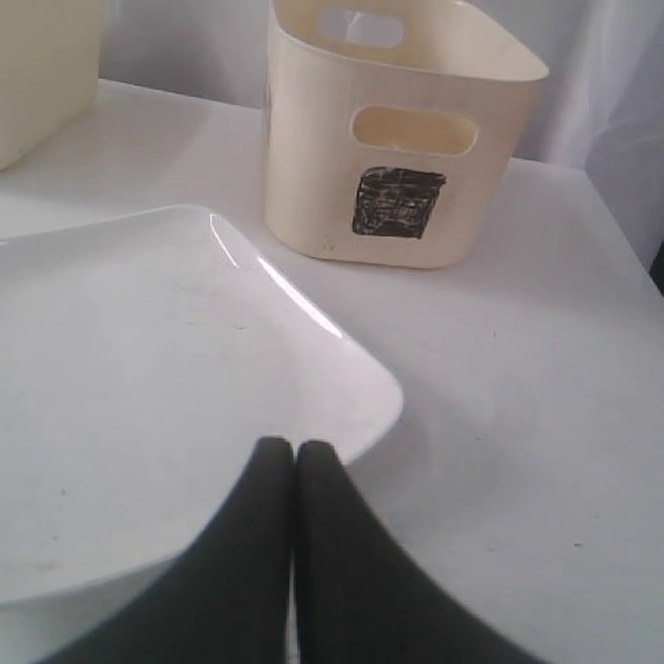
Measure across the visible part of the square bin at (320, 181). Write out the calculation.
Actual span ~ 15.9 cm
Edge pixels: (268, 131), (519, 136)
Span in the image = sqrt((519 - 268)**2 + (136 - 131)**2) = 251 px
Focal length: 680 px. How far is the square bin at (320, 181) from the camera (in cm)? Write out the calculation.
Depth = focal length * actual span / span in the image = 680 * 15.9 / 251 = 43.1 cm
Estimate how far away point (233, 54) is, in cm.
75.3
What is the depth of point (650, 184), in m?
0.767
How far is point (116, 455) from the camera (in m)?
0.328
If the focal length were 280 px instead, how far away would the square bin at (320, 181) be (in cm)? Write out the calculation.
Depth = focal length * actual span / span in the image = 280 * 15.9 / 251 = 17.7 cm
